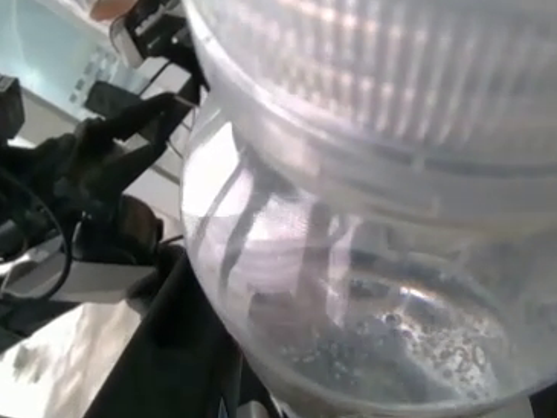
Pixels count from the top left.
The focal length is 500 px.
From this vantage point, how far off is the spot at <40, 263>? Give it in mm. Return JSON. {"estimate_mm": 445}
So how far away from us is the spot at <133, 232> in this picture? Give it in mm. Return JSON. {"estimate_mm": 457}
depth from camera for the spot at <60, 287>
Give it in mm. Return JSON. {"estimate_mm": 438}
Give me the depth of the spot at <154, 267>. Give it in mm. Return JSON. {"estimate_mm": 476}
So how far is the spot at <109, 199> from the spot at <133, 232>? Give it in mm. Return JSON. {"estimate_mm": 67}
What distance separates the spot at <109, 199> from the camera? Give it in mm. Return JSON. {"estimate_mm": 396}
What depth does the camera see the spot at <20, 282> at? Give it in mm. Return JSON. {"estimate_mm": 452}
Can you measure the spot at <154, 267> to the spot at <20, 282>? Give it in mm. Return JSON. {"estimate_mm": 112}
